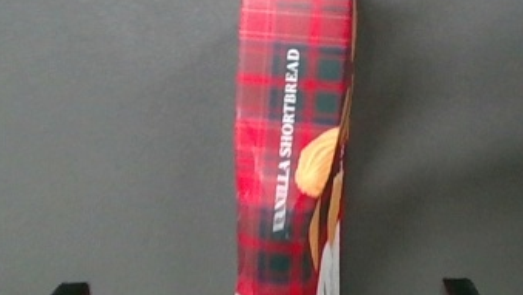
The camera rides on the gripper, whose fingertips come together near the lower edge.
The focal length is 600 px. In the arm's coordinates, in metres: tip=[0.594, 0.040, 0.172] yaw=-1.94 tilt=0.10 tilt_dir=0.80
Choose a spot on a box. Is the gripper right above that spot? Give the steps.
Box: at (292, 179)
Going straight down, the gripper lands at: (287, 216)
Offset right in the image ≈ 0.002 m
Offset up in the image ≈ 0.014 m
Image right, in the arm's axes = (cos(yaw), sin(yaw)) = (cos(-1.94), sin(-1.94)) = (-0.361, -0.933)
Image up, in the arm's axes = (-sin(yaw), cos(yaw)) = (0.933, -0.361)
Move = offset right · image right + offset up · image up = 0.002 · (-0.361, -0.933) + 0.014 · (0.933, -0.361) = (0.012, -0.007) m
New position = tip + move = (0.594, 0.040) + (0.012, -0.007) = (0.606, 0.033) m
Length of the move = √(0.012² + (-0.007)²) = 0.014 m
Lined up (within 0.02 m)? 0.014 < 0.02, so yes
